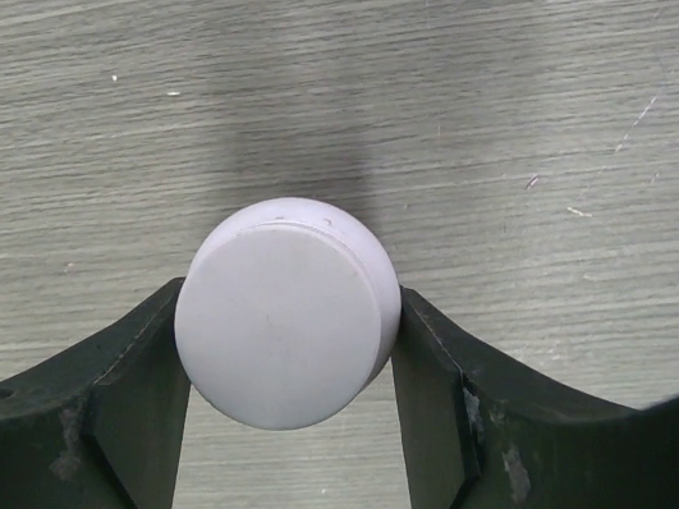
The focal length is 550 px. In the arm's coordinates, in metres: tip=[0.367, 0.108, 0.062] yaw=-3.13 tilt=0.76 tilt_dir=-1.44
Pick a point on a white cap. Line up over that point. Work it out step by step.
White cap: pixel (289, 297)
Going straight down, the gripper lands at: (291, 298)
Error right in the picture ≈ 0.005 m
Error up in the picture ≈ 0.009 m
Picture right, in the arm's axes = (cos(yaw), sin(yaw)) = (cos(-3.13), sin(-3.13)) = (-1.000, -0.012)
Picture up, in the arm's axes = (-sin(yaw), cos(yaw)) = (0.012, -1.000)
Move = error right · picture right + error up · picture up = 0.005 · (-1.000, -0.012) + 0.009 · (0.012, -1.000) = (-0.005, -0.009) m
New position = tip + move = (0.367, 0.108) + (-0.005, -0.009) = (0.362, 0.099) m
Distance to move = √((-0.005)² + (-0.009)²) = 0.010 m
Lined up to begin with (within 0.02 m)? 0.010 < 0.02, so yes
